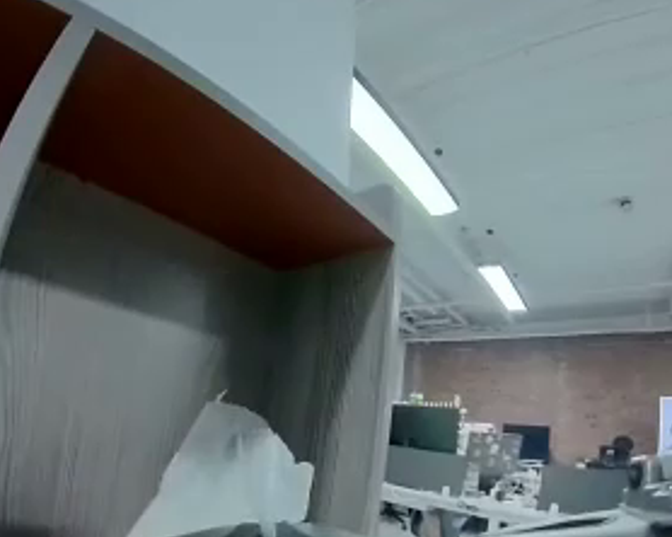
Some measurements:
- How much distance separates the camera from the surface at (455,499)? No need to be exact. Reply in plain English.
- 172 cm from the camera.
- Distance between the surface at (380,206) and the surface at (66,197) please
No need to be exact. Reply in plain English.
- About 24 cm, straight-line.
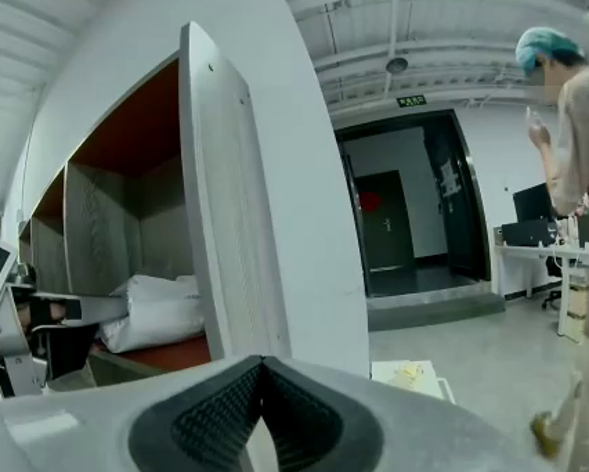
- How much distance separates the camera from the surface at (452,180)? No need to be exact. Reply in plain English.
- 270 cm from the camera.
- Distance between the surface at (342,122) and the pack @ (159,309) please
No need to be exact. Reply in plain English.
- About 314 cm, straight-line.
